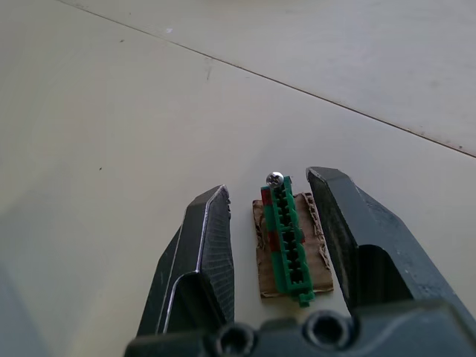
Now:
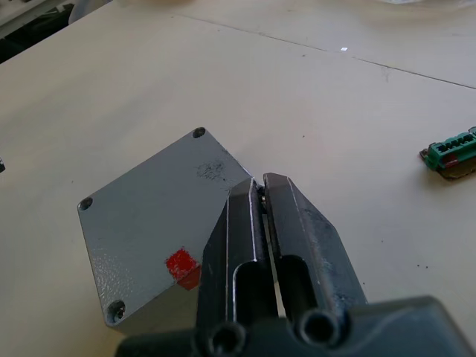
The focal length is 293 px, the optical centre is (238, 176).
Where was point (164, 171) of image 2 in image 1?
out of view
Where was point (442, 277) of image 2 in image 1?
out of view
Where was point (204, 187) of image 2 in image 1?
out of view
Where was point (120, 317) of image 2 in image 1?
on the gripper
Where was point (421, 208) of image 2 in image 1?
hidden
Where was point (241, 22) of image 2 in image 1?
out of view
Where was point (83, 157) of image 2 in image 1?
out of view
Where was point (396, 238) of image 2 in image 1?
hidden
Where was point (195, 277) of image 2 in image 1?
on the gripper
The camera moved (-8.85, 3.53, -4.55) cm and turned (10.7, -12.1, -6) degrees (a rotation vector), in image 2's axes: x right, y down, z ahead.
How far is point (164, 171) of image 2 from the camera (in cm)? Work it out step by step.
Match in image 1: out of view, so can't triangulate
Estimated depth ~ 14.2 cm
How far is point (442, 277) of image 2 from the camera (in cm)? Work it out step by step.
Match in image 1: out of view, so can't triangulate
Estimated depth ~ 11.9 cm
